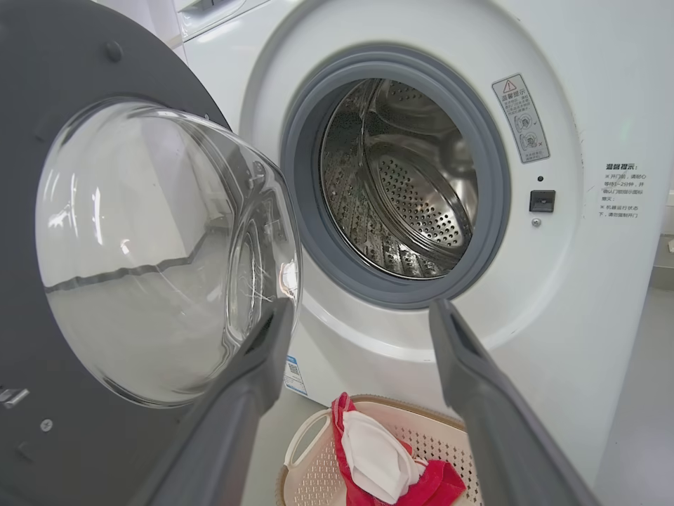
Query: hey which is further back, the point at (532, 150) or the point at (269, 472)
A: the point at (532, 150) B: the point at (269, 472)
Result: B
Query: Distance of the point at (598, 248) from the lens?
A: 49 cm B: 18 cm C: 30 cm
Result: C
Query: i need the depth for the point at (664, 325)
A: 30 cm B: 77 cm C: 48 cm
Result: B
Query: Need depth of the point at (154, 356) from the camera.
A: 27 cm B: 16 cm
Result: A
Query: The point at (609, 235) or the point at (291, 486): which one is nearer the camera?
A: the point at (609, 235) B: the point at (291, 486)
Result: A
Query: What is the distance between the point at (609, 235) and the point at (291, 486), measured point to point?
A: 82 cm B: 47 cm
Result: B
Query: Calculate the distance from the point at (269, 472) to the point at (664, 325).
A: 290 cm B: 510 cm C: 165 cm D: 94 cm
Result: D
